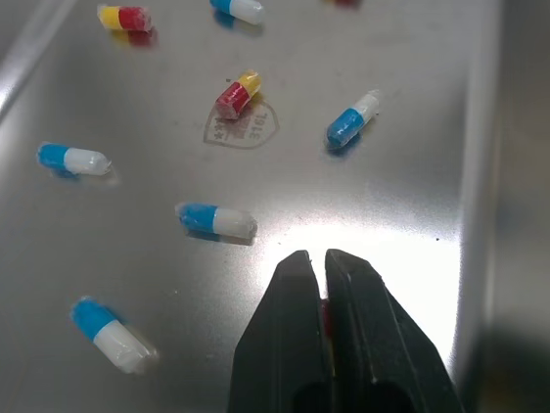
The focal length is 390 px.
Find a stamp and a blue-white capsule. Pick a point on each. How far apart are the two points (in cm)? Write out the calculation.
Stamp: at (247, 132), depth ≈ 12.5 cm
Blue-white capsule: at (57, 157), depth ≈ 11.7 cm
Offset across the image ≈ 5.8 cm
Depth offset = 12.5 - 11.7 = 0.8 cm
Total distance = √(offset across the image² + depth offset²) = √(5.8² + 0.8²) = 5.9 cm
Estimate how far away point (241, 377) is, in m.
0.063
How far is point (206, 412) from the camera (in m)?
0.094
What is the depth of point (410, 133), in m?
0.120
